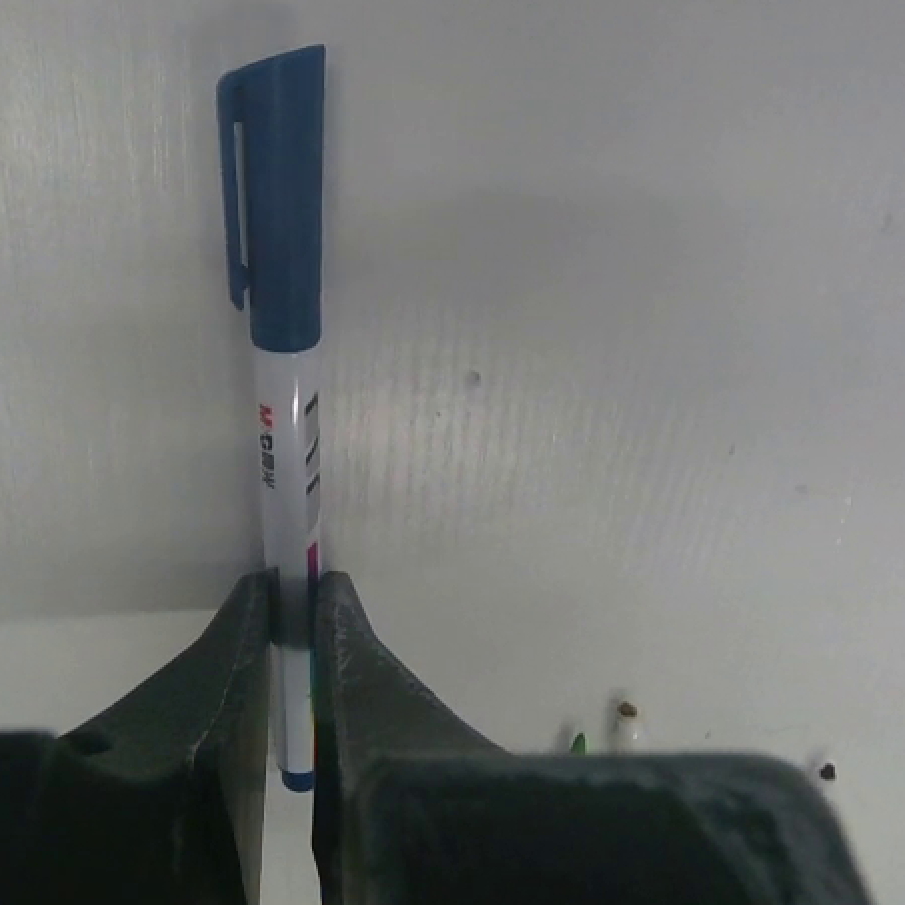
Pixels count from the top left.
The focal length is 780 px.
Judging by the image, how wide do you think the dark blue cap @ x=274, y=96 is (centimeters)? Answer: 1.5 cm
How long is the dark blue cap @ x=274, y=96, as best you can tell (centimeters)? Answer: 4.0 cm
